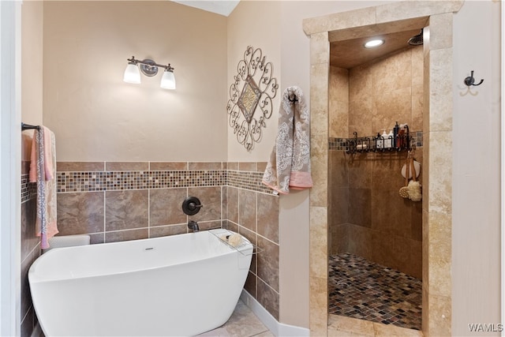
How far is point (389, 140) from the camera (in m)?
2.752
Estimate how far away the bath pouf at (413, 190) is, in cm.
249.8
